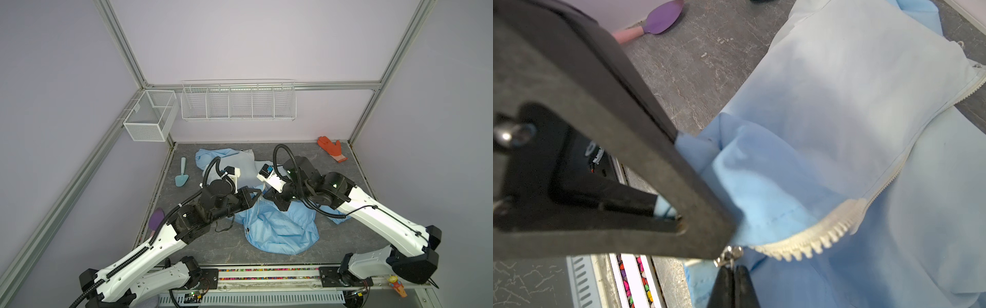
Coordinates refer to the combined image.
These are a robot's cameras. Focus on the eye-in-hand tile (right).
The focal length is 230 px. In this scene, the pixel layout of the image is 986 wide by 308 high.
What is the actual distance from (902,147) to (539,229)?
1.271 feet

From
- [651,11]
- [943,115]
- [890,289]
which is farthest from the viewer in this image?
[651,11]

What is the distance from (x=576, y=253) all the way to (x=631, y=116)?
0.138ft

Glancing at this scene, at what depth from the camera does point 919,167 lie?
32.5 cm

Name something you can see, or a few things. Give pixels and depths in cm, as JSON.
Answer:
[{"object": "purple trowel", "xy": [664, 18], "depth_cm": 51.5}, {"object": "white zipper", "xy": [808, 239], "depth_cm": 7.6}]

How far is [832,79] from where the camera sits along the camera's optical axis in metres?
0.326

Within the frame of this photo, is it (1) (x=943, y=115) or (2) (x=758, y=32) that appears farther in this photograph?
(2) (x=758, y=32)

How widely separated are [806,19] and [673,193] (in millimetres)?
332

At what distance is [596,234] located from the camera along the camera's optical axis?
0.219ft

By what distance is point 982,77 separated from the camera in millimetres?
338

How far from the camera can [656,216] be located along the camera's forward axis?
8.1cm

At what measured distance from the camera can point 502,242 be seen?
6.0cm

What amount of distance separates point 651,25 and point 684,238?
22.38 inches

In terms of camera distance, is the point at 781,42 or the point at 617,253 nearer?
the point at 617,253

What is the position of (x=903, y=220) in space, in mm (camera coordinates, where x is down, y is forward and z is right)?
(81, 308, 212)

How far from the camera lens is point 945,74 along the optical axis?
331mm

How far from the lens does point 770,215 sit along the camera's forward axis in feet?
0.253

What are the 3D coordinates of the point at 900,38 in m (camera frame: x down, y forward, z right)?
(-0.152, 0.328, 0.225)
